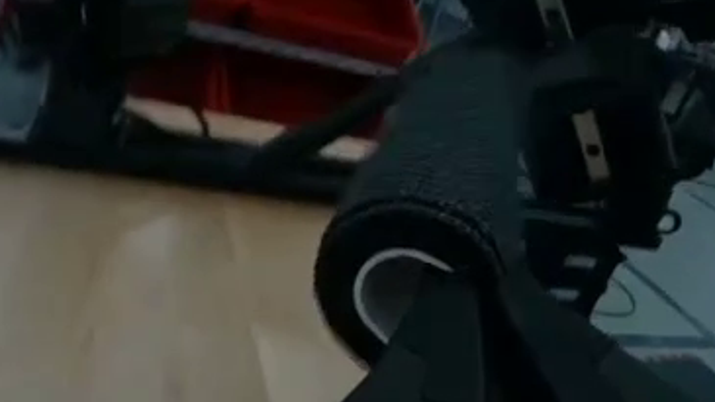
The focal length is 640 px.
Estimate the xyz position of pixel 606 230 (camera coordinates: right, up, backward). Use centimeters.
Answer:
(29.2, -3.5, -71.7)

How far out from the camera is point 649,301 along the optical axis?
2537mm

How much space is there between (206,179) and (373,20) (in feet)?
5.576

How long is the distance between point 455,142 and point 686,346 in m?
2.522

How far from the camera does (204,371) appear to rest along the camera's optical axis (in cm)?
36.5

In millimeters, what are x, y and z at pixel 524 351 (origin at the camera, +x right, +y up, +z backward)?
(20, -18, -76)

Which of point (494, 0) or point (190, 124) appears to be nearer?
point (494, 0)

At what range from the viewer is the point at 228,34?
1.883m

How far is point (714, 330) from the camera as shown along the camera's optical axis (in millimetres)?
2468

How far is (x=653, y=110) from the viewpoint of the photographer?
250mm

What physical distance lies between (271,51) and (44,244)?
162.0 centimetres

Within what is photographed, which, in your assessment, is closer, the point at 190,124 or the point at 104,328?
the point at 104,328

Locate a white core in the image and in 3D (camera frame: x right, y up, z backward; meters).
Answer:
[394,289], at (0.006, -0.014, -0.105)

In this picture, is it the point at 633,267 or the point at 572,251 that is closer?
the point at 572,251

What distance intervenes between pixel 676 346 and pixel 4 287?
2362 mm

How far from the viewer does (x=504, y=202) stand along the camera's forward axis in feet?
0.361

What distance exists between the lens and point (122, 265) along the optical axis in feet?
1.416

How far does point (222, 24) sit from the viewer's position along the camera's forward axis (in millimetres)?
1879
